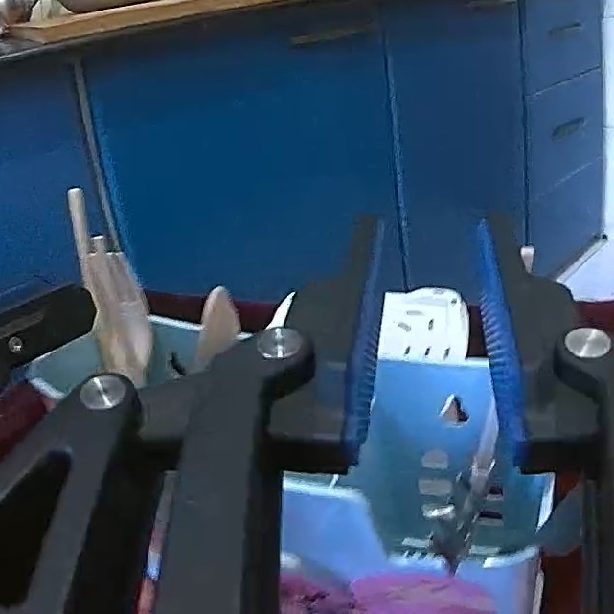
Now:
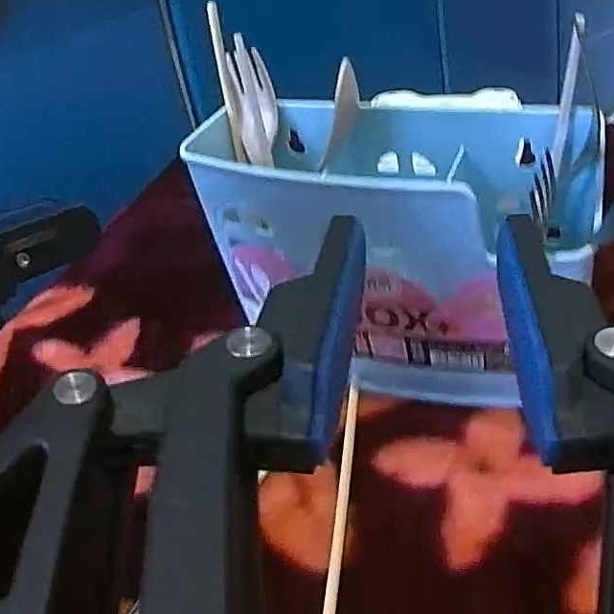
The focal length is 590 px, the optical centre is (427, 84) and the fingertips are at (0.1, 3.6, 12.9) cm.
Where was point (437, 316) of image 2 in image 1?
[338, 598]
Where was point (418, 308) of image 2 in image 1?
[314, 590]
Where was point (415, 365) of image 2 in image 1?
out of view
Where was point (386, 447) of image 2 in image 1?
out of view
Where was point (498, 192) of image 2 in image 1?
[421, 451]
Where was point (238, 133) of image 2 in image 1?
[109, 351]
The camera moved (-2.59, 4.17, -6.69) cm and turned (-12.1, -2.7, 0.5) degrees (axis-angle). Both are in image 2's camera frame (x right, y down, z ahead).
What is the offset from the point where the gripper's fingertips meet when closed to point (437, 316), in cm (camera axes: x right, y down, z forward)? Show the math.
Same point in image 1: (338, 598)
Lens distortion: too large to triangulate
Estimated depth: about 24.8 cm
Right of the camera: about 0.4 cm
Down from the camera: about 10.3 cm
Offset = (right, down, depth) - fingertips = (0.4, 10.3, 24.8) - (0.1, 3.6, 12.9) = (0.3, 6.7, 11.9) cm
Is that point where the fingertips would close? no
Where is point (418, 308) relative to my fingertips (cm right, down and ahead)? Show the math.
Same point in image 1: (314, 590)
Lens distortion: too large to triangulate
Estimated depth: about 24.8 cm
Right of the camera: about -0.4 cm
Down from the camera: about 9.9 cm
Offset = (right, down, depth) - fingertips = (-0.4, 9.9, 24.8) - (0.1, 3.6, 12.9) = (-0.5, 6.3, 11.9) cm
Is that point where the fingertips would close? no
